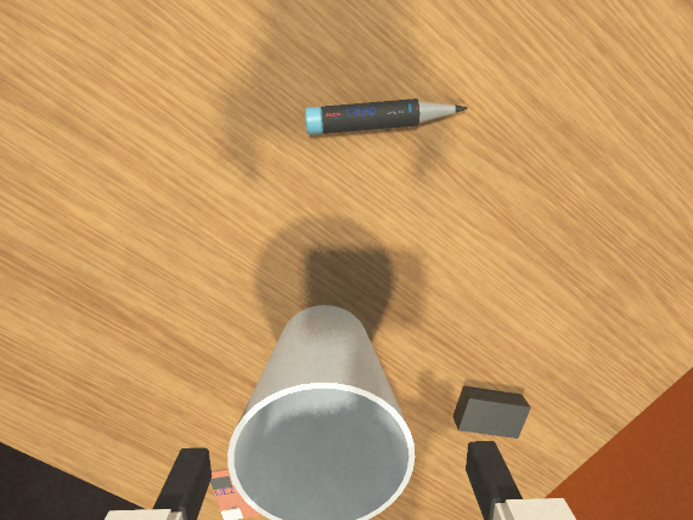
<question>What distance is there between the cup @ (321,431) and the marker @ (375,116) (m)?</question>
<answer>It's about 0.199 meters.</answer>
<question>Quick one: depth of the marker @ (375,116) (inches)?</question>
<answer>Depth: 10.1 inches.</answer>
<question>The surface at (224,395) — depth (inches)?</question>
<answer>It's about 13.1 inches away.</answer>
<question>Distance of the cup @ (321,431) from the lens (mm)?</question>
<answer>Close to 285 millimeters.</answer>
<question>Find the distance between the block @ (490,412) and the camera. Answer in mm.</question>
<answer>It's 328 millimeters away.</answer>
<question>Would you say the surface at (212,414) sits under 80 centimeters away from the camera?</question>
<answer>yes</answer>
